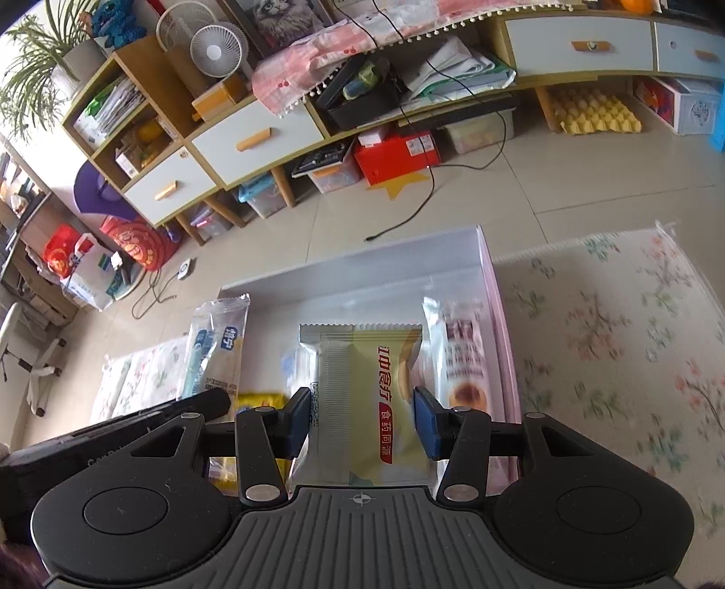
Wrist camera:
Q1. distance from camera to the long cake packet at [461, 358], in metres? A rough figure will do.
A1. Roughly 0.20 m.

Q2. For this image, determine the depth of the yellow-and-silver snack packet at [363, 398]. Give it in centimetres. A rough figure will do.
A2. Roughly 13 cm.

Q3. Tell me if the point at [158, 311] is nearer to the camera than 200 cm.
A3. Yes.

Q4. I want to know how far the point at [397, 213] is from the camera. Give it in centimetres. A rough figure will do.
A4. Roughly 85 cm.

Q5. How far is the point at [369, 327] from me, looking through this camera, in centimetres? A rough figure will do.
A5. Roughly 14 cm.

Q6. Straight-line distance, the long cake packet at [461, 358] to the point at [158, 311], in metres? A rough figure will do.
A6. Roughly 1.24 m.

